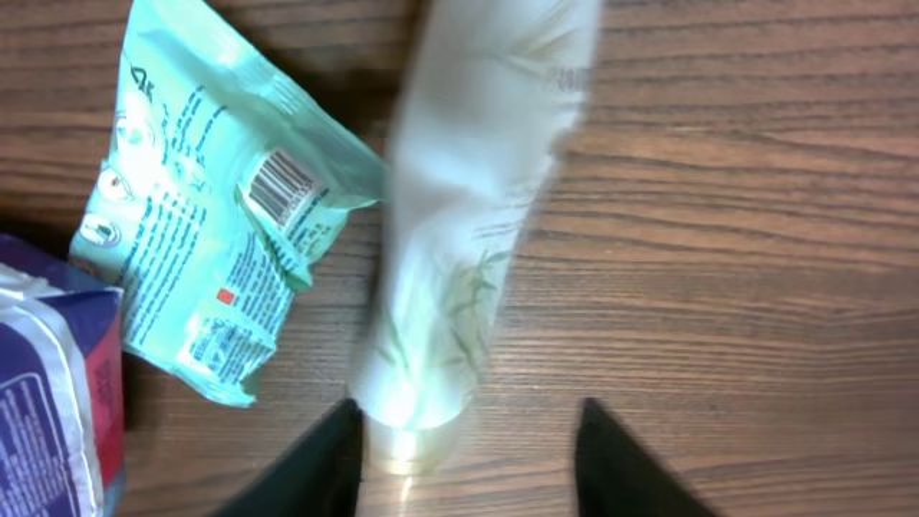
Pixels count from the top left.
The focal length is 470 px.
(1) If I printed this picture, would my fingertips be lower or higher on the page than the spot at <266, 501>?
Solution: higher
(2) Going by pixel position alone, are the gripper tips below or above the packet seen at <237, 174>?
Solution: below
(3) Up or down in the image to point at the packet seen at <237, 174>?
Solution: up
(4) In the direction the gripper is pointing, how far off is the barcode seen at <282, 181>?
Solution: 54 mm
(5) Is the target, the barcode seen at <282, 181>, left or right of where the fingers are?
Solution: left
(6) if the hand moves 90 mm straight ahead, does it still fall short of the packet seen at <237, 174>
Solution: no
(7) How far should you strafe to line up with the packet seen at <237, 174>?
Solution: 62 mm to the left
